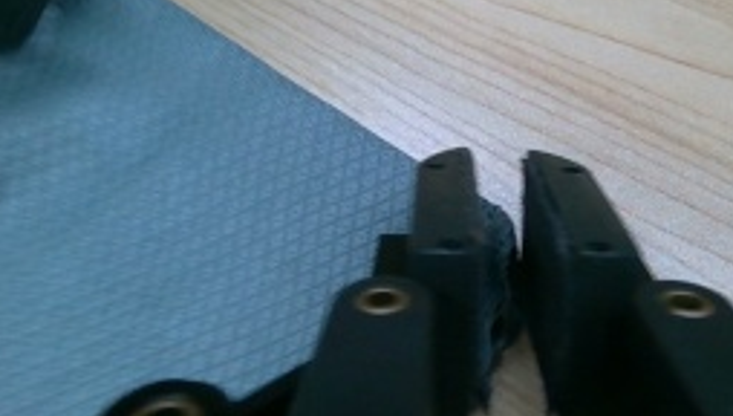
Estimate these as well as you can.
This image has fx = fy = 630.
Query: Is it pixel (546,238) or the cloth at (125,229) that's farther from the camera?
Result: the cloth at (125,229)
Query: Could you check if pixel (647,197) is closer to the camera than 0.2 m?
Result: yes
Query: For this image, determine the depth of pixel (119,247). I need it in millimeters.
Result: 114 mm
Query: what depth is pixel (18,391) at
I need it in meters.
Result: 0.12 m
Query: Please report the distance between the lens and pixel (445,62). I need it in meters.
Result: 0.13 m
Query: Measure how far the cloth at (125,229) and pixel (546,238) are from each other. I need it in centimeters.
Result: 7 cm
